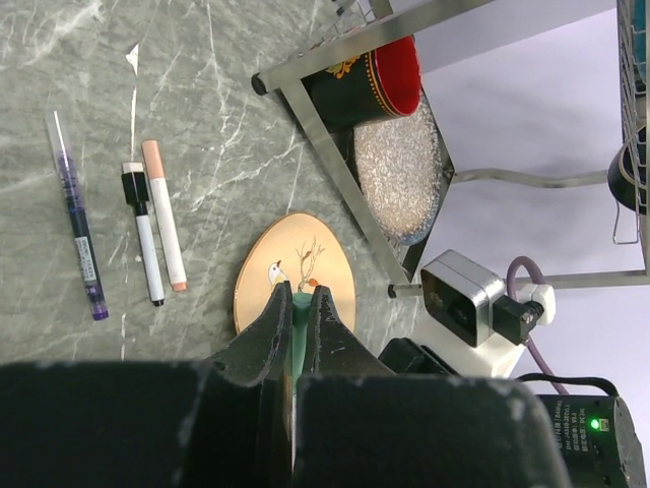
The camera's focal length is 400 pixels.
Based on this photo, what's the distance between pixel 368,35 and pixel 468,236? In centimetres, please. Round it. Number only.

53

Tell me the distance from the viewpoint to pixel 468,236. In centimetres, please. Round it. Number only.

79

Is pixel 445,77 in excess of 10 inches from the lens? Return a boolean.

true

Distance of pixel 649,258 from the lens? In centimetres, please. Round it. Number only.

44

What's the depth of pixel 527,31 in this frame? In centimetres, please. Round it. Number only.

75

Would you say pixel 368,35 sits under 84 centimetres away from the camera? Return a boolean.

true

